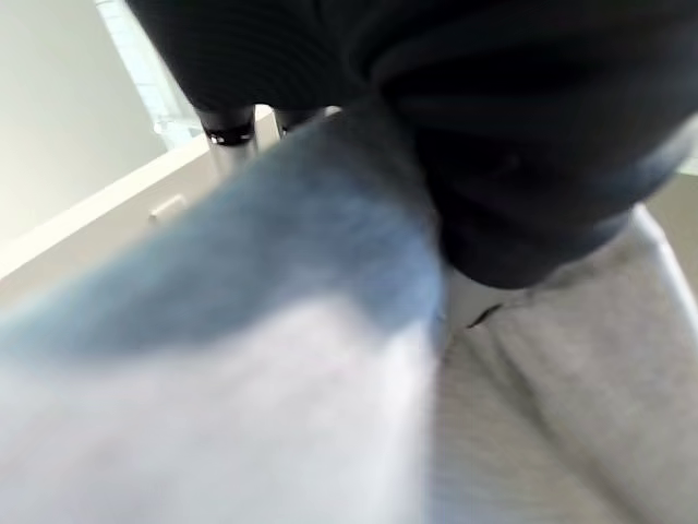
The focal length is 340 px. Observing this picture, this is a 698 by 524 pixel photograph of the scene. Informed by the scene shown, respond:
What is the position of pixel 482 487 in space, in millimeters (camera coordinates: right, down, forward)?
(31, 51, 83)

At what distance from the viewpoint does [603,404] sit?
8.4 cm

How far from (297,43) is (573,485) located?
0.118m

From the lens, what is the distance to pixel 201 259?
62 millimetres

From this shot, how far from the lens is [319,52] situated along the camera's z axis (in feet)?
0.211

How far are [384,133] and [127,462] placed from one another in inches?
3.01

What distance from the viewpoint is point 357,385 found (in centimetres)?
6.8

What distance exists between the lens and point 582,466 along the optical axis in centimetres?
8.5

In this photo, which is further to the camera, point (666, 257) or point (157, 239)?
point (666, 257)

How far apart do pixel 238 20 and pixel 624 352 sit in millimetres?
115

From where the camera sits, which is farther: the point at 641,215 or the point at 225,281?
the point at 641,215

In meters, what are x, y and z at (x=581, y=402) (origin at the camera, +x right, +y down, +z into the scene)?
(0.056, 0.030, 0.084)

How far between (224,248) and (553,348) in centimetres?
7.9

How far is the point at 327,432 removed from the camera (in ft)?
0.209

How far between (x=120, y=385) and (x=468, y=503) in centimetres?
8.0

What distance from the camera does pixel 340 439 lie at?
0.212ft

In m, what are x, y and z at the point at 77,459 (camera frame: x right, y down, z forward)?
(-0.043, 0.027, 0.052)

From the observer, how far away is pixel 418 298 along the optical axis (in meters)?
0.076

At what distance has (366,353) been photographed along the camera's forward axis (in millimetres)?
70

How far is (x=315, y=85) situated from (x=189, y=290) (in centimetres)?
5.0
